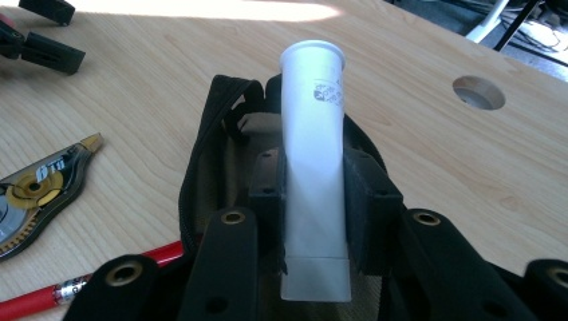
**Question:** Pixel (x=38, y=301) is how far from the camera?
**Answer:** 0.153 m

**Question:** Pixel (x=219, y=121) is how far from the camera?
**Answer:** 0.141 m

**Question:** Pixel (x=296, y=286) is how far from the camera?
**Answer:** 0.088 m

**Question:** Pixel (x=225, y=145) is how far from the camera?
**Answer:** 0.216 m

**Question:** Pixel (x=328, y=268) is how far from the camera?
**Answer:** 0.089 m

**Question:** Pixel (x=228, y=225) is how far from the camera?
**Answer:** 0.069 m

